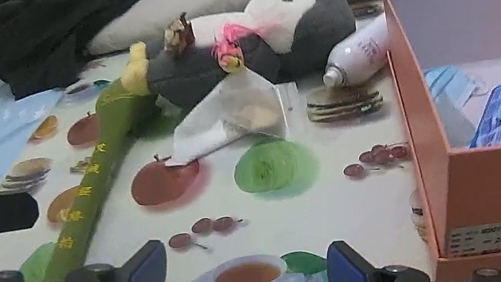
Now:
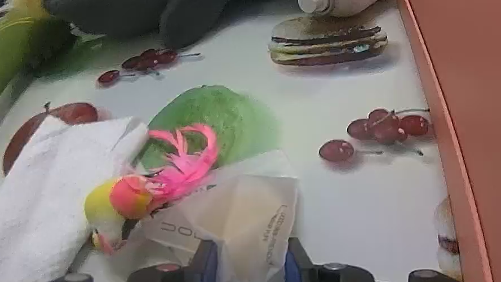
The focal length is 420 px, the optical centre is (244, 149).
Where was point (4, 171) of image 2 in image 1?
[135, 199]
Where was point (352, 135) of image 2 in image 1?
[362, 161]
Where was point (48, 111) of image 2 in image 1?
[158, 160]
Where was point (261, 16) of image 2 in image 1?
[298, 88]
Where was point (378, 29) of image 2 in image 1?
[377, 93]
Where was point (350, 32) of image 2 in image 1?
[359, 97]
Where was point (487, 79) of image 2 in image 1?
[420, 121]
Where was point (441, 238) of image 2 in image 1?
[413, 208]
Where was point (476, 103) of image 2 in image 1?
[419, 134]
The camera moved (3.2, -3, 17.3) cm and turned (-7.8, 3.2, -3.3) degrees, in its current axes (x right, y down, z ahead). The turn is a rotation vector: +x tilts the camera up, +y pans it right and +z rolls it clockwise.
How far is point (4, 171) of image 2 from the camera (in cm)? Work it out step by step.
In image 1: (135, 199)
Lens distortion: too large to triangulate
Estimated depth ≈ 27.9 cm
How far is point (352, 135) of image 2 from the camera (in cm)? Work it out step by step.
In image 1: (362, 161)
Lens distortion: small
Without the rotation = (362, 161) rotated by (7.8, -3.2, 3.3) degrees = (338, 110)
Parallax in y = 110 − 135 = -25 px
Pixels from centre = 110 − 149 = -39 px
Depth = (focal length × move down − pixels from centre × move ahead) ÷ parallax = (420 × (-3) − (-39) × 17.3) ÷ (-25) = (-1260 − (-674.7)) ÷ (-25) = -585.3 ÷ (-25) = 23.4 cm
